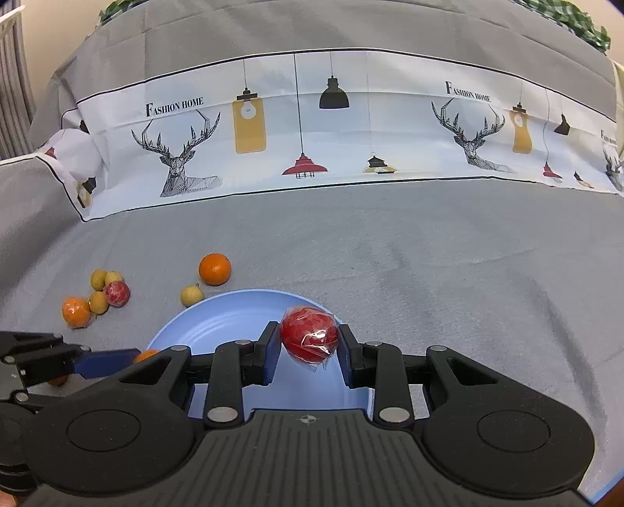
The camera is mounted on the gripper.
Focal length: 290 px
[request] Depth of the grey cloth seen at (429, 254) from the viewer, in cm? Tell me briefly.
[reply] The camera is 33.7 cm from the grey cloth seen at (429, 254).
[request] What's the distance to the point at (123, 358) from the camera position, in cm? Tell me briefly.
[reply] Depth: 17.2 cm.
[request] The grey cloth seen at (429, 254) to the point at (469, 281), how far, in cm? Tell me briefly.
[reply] Roughly 6.3 cm.
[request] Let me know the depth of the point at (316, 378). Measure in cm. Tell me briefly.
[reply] About 23.2 cm from the camera.
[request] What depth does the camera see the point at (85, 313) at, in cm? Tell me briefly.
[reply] It's about 27.2 cm away.
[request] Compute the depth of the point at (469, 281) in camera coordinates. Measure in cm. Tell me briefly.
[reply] 29.7 cm from the camera.
